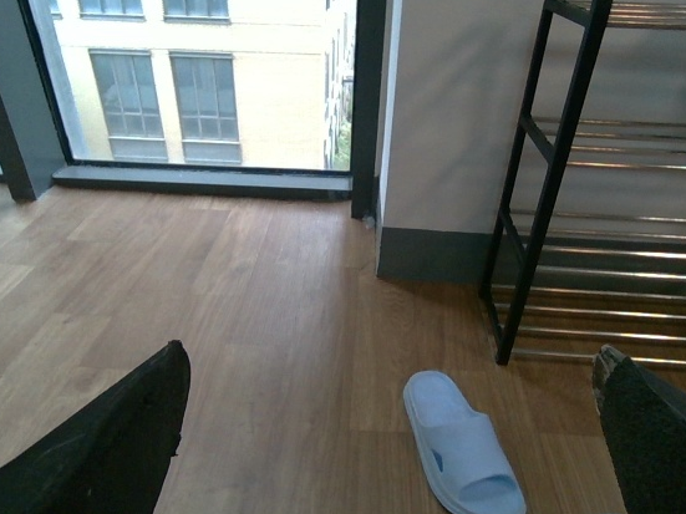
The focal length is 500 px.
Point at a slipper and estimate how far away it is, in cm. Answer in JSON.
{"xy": [471, 477], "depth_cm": 58.0}
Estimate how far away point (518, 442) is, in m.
0.673
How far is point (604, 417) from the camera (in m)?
0.091
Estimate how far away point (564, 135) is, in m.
0.540
